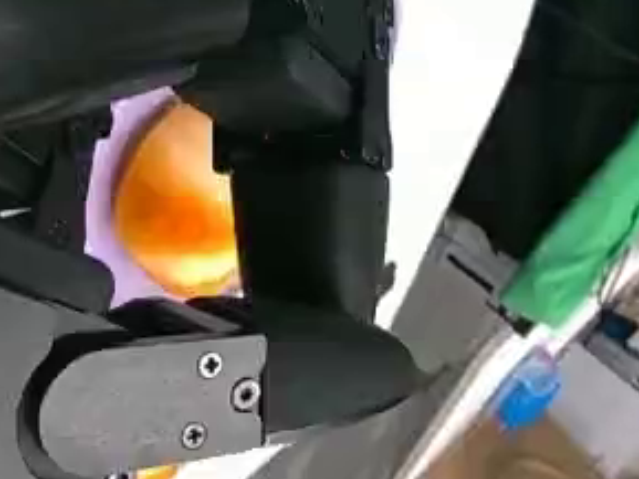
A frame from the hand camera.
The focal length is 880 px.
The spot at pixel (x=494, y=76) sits 0.644 metres from the camera.
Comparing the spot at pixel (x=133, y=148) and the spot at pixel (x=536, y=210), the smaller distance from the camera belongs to the spot at pixel (x=133, y=148).
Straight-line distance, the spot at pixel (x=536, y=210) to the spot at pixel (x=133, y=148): 0.621 metres.
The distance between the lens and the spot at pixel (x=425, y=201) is 0.705 metres.
